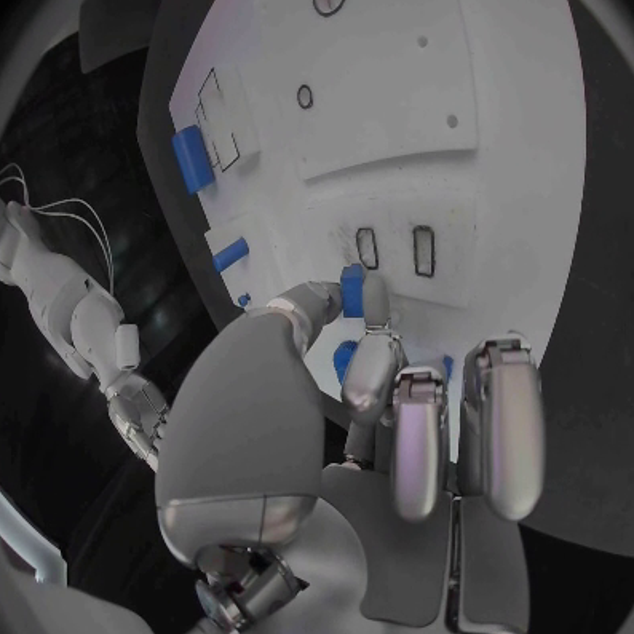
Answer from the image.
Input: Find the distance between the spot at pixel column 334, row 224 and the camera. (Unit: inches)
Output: I'd say 5.5 in.
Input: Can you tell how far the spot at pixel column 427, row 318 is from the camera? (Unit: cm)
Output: I'd say 13.3 cm.
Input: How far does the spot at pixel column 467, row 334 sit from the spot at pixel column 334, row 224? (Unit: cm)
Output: Somewhere around 10.4 cm.
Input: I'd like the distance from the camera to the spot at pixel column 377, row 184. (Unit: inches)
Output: Somewhere near 4.5 in.
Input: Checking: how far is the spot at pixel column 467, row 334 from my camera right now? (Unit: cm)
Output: Estimated at 11.6 cm.
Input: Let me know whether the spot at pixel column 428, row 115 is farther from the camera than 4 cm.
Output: Yep.
